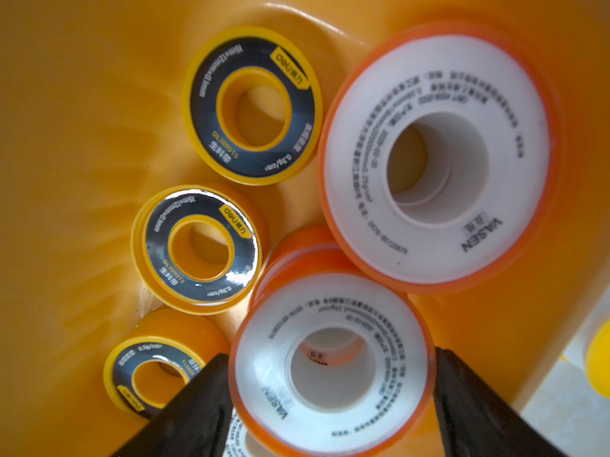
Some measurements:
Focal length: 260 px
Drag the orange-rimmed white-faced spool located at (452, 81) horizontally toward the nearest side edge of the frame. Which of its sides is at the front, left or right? right
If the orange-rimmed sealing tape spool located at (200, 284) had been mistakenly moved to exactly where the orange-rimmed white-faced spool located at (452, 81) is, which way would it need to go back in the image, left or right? left
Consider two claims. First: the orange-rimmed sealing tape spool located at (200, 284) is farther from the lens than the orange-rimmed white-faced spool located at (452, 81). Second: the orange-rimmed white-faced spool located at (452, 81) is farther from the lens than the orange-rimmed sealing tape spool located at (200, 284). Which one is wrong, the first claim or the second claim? the second claim
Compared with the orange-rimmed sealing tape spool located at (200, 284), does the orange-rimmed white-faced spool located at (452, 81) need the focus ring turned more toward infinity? no
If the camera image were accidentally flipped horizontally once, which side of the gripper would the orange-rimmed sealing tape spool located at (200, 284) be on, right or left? right
